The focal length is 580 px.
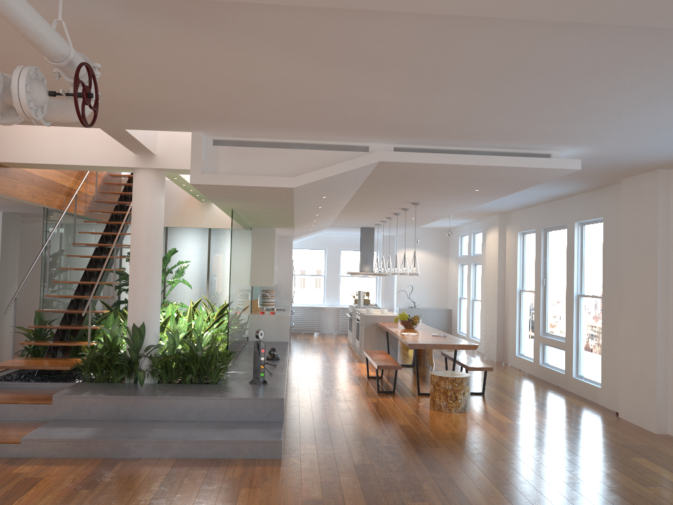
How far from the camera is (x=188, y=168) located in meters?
6.04

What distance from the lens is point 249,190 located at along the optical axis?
17.2 feet

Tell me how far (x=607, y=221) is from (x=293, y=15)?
19.1ft

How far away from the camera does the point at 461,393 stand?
6617 millimetres

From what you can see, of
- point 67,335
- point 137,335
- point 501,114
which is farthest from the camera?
point 67,335

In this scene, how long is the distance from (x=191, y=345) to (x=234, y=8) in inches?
165

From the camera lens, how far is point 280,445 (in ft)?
15.8

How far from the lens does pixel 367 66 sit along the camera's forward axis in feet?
10.7

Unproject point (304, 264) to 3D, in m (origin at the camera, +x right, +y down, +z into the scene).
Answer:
(-0.82, 0.30, 15.03)

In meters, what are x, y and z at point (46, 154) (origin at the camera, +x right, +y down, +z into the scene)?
(-2.95, -1.00, 5.94)

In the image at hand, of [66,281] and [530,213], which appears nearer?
[66,281]

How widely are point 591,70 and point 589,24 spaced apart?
628mm

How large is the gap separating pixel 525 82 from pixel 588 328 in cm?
525

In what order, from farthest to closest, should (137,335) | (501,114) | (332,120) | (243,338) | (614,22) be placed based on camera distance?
(243,338)
(137,335)
(332,120)
(501,114)
(614,22)

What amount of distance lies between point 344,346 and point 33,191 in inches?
278

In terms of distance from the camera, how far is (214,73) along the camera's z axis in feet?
11.3

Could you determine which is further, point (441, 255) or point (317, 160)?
point (441, 255)

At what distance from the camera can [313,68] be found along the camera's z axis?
10.9 feet

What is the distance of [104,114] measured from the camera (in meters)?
4.43

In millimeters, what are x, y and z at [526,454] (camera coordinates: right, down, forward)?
(1664, 1774, 5115)

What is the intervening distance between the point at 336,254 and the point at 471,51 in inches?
474

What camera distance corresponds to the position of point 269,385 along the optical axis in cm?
599

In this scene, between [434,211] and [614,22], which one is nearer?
[614,22]
